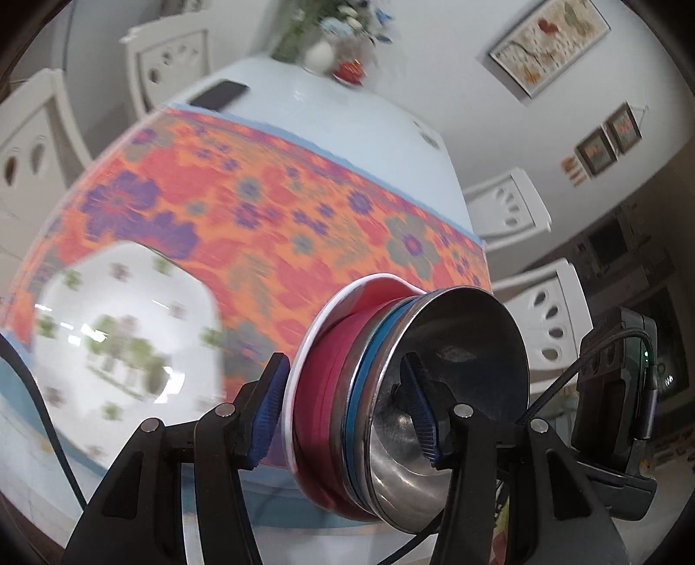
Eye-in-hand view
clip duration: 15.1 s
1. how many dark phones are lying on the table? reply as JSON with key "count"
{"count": 1}
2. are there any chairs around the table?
Yes, white ones
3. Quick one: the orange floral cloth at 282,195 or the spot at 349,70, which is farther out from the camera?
The spot at 349,70
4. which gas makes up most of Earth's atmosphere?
Nitrogen
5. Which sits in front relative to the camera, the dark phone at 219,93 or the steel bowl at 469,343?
The steel bowl
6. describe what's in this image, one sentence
A black gripper holds a nested stack of bowls over a white table with a bright floral cloth and a white plate on it, with white chairs around and framed pictures on the wall.
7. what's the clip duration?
15.1 s
